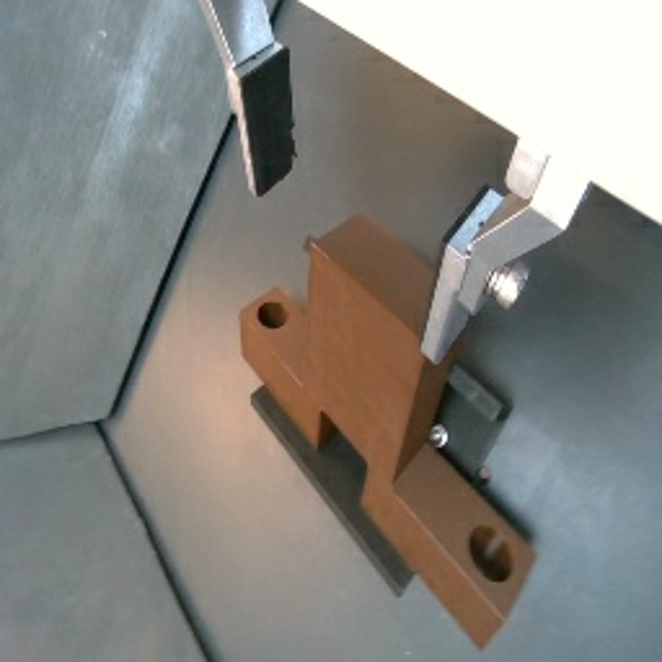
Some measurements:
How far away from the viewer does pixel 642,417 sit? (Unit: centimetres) 18.3
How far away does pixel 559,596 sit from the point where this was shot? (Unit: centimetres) 19.2
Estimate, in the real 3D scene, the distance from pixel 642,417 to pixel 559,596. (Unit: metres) 0.074
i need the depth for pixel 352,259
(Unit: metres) 0.164
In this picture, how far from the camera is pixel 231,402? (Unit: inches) 12.1
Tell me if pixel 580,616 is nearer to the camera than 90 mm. No.
